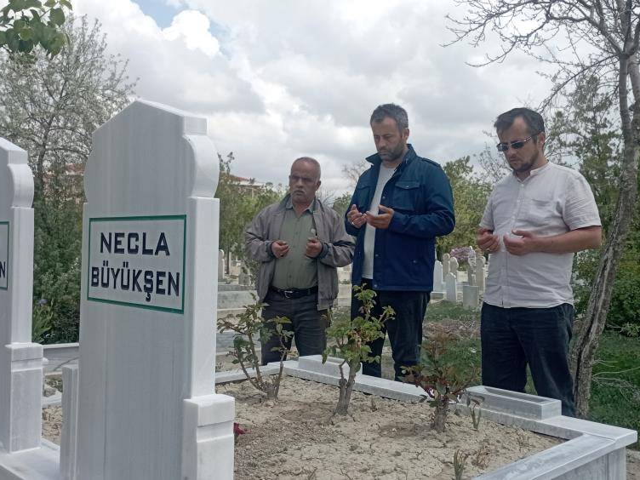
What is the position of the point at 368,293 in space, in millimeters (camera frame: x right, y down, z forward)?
(246, 272, 3514)

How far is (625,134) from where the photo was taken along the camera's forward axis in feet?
16.0

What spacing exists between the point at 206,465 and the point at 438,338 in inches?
59.9

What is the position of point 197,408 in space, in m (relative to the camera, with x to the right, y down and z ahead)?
(-0.37, 0.51, 2.08)

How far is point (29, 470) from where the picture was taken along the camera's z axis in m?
2.82

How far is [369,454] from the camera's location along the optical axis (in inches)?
114

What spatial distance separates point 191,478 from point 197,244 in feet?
2.35

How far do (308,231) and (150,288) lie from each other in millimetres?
2446

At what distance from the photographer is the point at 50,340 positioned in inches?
315

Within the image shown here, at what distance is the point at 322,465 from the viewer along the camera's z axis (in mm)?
2764

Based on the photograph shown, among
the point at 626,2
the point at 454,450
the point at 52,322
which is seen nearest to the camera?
the point at 454,450

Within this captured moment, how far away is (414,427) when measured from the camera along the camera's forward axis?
3.24m

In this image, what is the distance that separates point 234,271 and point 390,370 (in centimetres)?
2169

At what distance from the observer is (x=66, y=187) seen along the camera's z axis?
9.37m

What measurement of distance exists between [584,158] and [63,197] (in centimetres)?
956

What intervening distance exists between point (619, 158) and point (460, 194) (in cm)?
2718

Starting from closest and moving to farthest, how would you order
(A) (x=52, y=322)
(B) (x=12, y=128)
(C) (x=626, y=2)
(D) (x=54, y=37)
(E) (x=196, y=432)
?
(E) (x=196, y=432)
(D) (x=54, y=37)
(C) (x=626, y=2)
(A) (x=52, y=322)
(B) (x=12, y=128)

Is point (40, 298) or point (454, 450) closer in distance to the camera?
point (454, 450)

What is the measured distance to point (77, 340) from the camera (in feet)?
26.4

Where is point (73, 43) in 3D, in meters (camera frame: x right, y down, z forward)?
(-3.84, -3.06, 10.63)

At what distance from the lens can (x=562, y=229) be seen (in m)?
3.56
